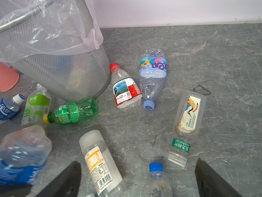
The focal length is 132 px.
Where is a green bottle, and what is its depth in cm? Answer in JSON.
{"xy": [71, 112], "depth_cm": 37.9}
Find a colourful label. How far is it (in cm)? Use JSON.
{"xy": [152, 75], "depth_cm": 40.2}
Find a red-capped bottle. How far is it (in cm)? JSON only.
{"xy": [126, 89], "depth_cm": 40.4}
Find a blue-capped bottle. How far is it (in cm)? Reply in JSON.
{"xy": [157, 186], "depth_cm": 27.1}
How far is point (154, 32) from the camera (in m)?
0.570
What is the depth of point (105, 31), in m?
0.644
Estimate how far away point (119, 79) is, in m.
0.418
